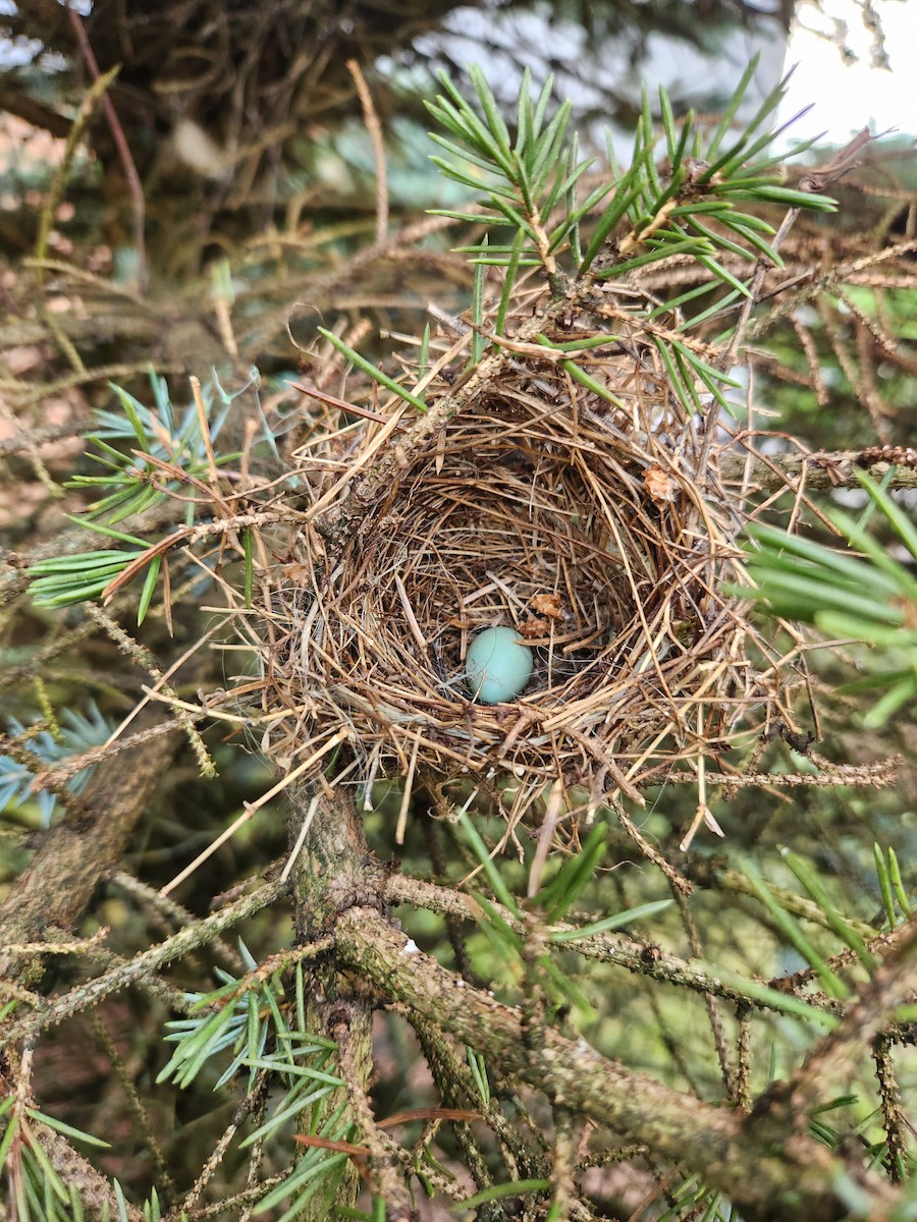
Find the depth of the blue egg at [497, 665]. Give it in inches. No need to be exact. 9
closer one? the spot at [376, 16] / the spot at [481, 485] spot at [481, 485]
Looking at this photo, what's the depth of the spot at [359, 869] in inches? No need to be exact. 7
Please tell me the depth of the spot at [568, 25] as seen from the camera. Give it in inches. No need to be exact. 11
What is the distance between the spot at [568, 25] and the spot at [481, 485], measured point to point in inches? No need to be exact. 7
I'd like to know the distance between the blue egg at [497, 665] and the spot at [359, 869]. Give it in inches. No need to be exact. 3
